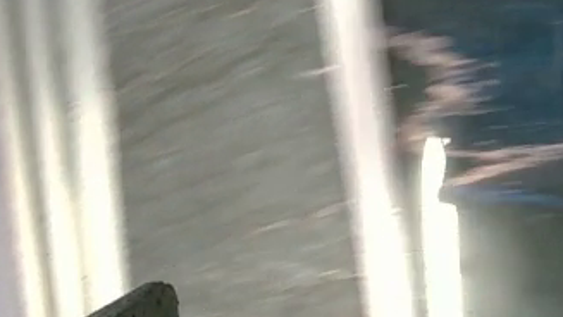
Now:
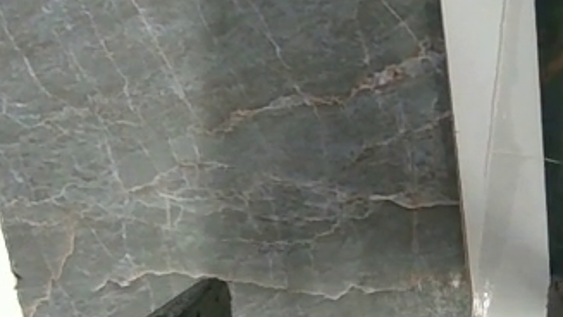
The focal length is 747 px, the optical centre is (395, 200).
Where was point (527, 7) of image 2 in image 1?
[390, 179]
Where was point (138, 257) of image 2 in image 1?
[197, 308]
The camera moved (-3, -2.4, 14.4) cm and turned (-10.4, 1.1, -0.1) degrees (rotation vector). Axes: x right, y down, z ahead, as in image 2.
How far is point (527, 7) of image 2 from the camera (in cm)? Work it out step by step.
Same point in image 1: (390, 179)
Lens distortion: small
With the camera's turn undone = (390, 179) rotated by (10.4, -1.1, 0.1) degrees = (376, 41)
Parallax in x = 376 - 527 = -151 px
Pixels from centre = 376 - 395 = -19 px
Depth = (focal length * move right - pixels from centre * move ahead) / parallax = (747 * (-3) - (-19) * 14.4) / (-151) = (-2241 - (-273.6)) / (-151) = -1967.4 / (-151) = 13.0 cm
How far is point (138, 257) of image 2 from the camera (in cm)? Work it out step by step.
Same point in image 1: (197, 308)
Lens distortion: small
With the camera's turn undone = (197, 308) rotated by (10.4, -1.1, 0.1) degrees = (183, 171)
Parallax in y = 171 - 257 = -86 px
Pixels from centre = 171 - 200 = -29 px
Depth = (focal length * move down - pixels from centre * move ahead) / parallax = (747 * (-2.4) - (-29) * 14.4) / (-86) = (-1792.8 - (-417.6)) / (-86) = -1375.2 / (-86) = 16.0 cm
